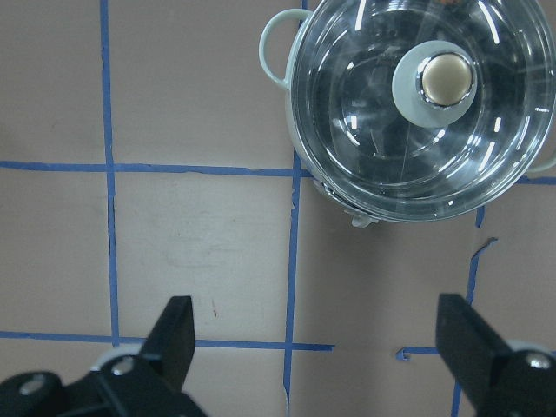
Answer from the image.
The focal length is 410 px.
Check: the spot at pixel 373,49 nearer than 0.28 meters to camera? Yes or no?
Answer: no
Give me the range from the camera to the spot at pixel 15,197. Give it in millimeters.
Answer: Estimated at 524 millimeters.
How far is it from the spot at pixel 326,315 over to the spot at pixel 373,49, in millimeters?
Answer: About 338 millimeters apart.
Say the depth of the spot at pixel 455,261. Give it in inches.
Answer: Close to 21.1 inches.
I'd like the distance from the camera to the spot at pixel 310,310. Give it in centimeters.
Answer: Estimated at 54.7 centimeters.
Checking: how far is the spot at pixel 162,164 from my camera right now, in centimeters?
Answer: Estimated at 51.6 centimeters.
